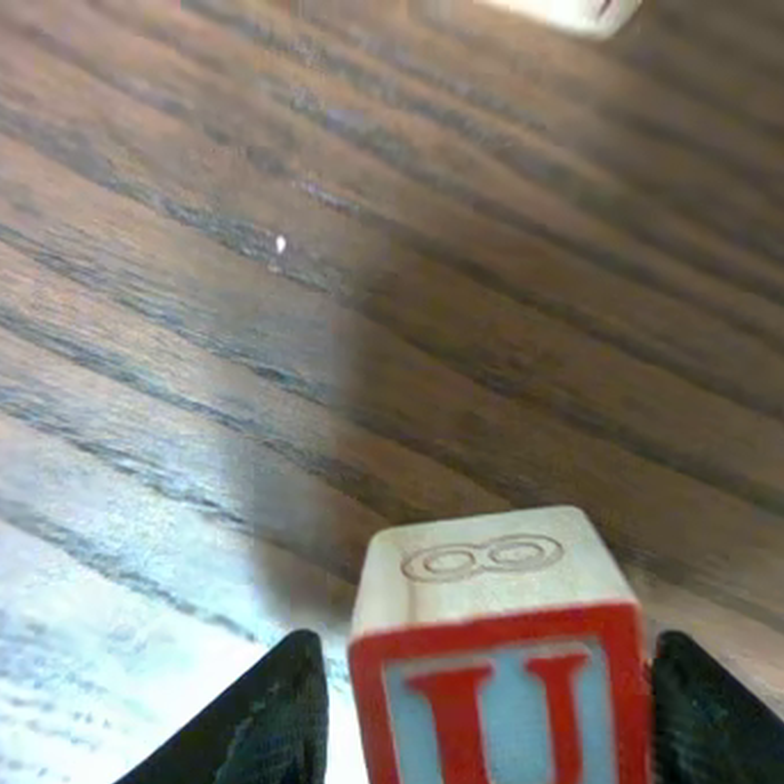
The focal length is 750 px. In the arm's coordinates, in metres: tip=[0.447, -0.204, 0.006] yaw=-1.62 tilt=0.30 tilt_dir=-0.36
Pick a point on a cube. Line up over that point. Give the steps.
Cube: at (501, 693)
Spot straight below the gripper: (471, 675)
Gap right in the image ≈ 0.001 m
Gap up in the image ≈ 0.008 m (as if seen from straight overhead; perspective puts the point's pixel below the landing spot)
Image right, in the arm's axes = (cos(yaw), sin(yaw)) = (cos(-1.62), sin(-1.62)) = (-0.049, -0.999)
Image up, in the arm's axes = (-sin(yaw), cos(yaw)) = (0.999, -0.049)
Move = gap right × image right + gap up × image up = 0.001 × (-0.049, -0.999) + 0.008 × (0.999, -0.049) = (0.008, -0.001) m
New position = tip + move = (0.447, -0.204) + (0.008, -0.001) = (0.455, -0.205) m
Distance to move = √(0.008² + (-0.001)²) = 0.008 m
Lined up already (within 0.02 m)? 0.008 < 0.02, so yes
